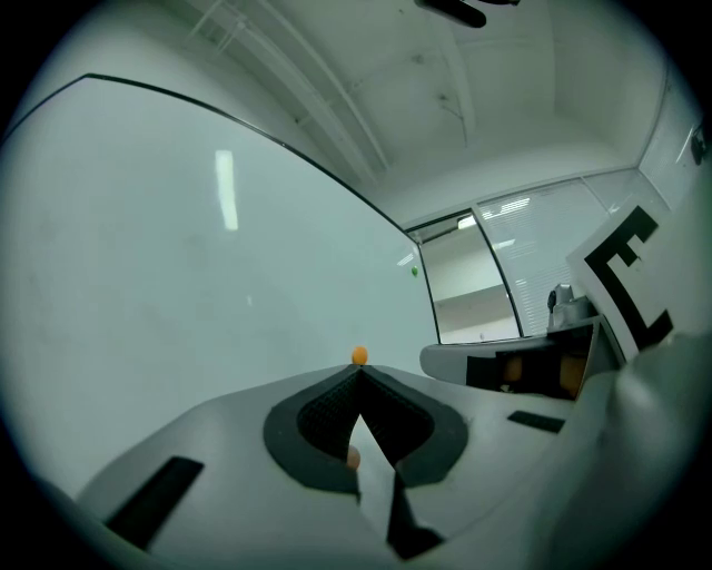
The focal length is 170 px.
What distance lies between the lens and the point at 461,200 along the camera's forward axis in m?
1.27

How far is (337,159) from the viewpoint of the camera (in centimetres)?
171.2

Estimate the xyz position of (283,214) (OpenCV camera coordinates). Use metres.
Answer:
(-0.115, -0.107, 0.233)

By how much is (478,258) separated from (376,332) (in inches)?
122.23

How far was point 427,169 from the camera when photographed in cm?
155.2

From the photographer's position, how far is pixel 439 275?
9.449 ft

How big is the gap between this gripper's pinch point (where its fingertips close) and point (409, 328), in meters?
0.31

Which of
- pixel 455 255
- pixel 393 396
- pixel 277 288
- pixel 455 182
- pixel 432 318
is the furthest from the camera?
pixel 455 255

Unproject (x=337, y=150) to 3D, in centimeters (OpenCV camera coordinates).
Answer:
(-23.6, -151.2, 160.5)

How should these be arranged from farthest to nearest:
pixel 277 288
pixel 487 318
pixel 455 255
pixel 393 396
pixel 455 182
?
pixel 455 255
pixel 487 318
pixel 455 182
pixel 277 288
pixel 393 396

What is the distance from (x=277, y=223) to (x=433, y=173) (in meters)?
1.91

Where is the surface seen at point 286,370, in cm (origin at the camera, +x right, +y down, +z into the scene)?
(-8.1, 9.7, 16.9)

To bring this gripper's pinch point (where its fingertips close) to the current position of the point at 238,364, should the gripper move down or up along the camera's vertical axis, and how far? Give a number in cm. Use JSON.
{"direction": "down", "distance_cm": 2.6}

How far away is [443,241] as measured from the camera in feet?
9.87

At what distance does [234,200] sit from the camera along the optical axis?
0.18 meters

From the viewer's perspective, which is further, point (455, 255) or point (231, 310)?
point (455, 255)

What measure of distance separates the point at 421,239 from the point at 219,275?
351.5cm

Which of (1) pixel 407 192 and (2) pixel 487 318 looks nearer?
(1) pixel 407 192

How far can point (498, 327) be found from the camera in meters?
2.28

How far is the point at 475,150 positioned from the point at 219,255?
2311mm

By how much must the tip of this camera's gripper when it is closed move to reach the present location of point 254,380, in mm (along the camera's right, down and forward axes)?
(-113, 44, 30)

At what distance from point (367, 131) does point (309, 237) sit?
6.378 ft

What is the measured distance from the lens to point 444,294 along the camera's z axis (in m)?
2.76

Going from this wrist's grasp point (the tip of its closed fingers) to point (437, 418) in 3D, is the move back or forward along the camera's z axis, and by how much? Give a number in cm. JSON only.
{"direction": "back", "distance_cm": 6.3}

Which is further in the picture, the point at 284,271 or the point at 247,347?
the point at 284,271

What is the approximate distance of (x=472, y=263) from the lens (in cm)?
260.2

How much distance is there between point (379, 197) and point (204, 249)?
6.273ft
